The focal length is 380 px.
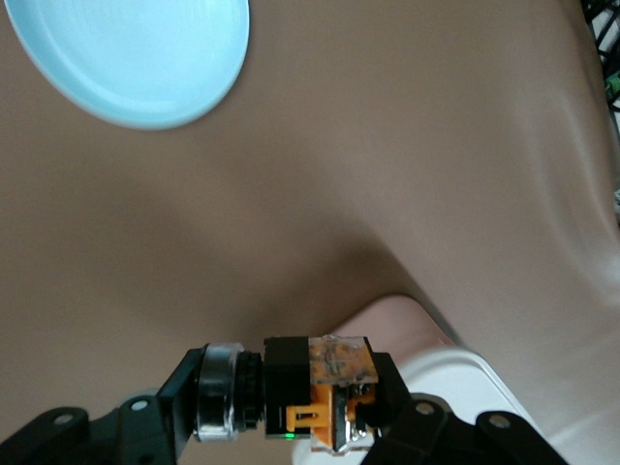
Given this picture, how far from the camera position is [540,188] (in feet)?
1.548

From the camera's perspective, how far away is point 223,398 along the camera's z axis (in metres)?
0.125

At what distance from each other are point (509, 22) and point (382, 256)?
11.15 inches

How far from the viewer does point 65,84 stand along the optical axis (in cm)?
32.1

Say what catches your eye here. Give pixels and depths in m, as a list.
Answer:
- switch (315,395): 0.127 m

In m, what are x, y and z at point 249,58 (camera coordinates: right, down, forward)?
(-0.059, -0.166, 0.349)

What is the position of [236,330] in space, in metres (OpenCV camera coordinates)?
(-0.099, 0.122, 0.485)

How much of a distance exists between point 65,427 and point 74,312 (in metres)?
0.396

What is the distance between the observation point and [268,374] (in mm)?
129

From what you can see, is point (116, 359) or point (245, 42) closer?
point (245, 42)

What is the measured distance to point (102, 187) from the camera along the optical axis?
37.5 cm

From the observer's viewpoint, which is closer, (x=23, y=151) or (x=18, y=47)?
(x=18, y=47)

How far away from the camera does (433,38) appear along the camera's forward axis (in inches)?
14.57

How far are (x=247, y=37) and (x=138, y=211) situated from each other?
0.206m

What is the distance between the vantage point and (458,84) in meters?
0.395

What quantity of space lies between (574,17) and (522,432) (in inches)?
18.20

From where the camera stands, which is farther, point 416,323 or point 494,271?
point 494,271

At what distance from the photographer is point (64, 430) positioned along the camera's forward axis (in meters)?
0.097
